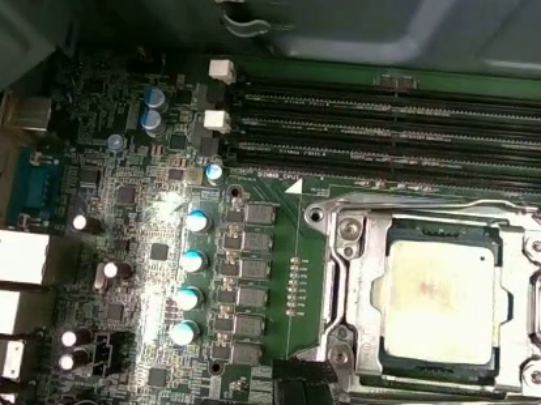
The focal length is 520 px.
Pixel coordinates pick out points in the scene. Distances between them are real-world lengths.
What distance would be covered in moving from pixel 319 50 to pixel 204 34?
0.047m

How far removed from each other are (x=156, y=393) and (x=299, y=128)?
0.375 ft

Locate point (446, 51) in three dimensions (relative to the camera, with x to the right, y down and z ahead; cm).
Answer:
(6.7, -5.8, 19.4)

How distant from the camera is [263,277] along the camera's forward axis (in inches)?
7.62

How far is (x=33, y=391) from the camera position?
19.3 cm

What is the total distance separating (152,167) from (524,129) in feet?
0.482

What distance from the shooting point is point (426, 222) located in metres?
0.197

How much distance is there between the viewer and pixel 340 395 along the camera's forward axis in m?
0.187

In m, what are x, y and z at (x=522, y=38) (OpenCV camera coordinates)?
(0.089, -0.058, 0.179)

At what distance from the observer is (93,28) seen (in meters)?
0.192

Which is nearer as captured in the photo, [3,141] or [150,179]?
[3,141]

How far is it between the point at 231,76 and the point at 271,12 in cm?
2.8

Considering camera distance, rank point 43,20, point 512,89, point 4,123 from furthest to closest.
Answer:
point 512,89
point 4,123
point 43,20

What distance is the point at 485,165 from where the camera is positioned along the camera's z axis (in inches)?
7.83

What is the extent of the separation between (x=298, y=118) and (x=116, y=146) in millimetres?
73

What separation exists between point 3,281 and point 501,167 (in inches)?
7.30

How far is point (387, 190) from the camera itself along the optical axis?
20.0cm

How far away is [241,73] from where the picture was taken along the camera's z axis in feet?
0.648

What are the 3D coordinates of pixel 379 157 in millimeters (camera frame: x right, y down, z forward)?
(43, -18, 202)

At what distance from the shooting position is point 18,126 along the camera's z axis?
18.3 cm

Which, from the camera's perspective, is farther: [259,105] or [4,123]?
[259,105]

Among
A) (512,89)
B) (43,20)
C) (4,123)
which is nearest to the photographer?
(43,20)

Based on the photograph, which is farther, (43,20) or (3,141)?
(3,141)
